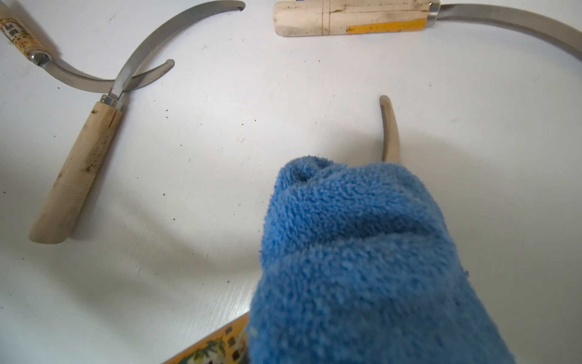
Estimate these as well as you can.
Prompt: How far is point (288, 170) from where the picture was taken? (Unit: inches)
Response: 3.3 in or so.

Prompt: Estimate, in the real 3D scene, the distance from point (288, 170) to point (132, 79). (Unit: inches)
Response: It comes to 9.5 in.

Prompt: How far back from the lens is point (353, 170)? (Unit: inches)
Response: That's 2.8 in.

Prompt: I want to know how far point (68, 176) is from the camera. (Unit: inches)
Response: About 7.4 in.

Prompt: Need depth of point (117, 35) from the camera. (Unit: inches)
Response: Roughly 9.4 in.

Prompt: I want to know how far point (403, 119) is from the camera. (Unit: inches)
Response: Estimated at 6.7 in.

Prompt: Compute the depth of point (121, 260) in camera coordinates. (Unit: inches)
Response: About 7.3 in from the camera.

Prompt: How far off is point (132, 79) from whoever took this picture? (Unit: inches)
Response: Somewhere near 8.7 in.

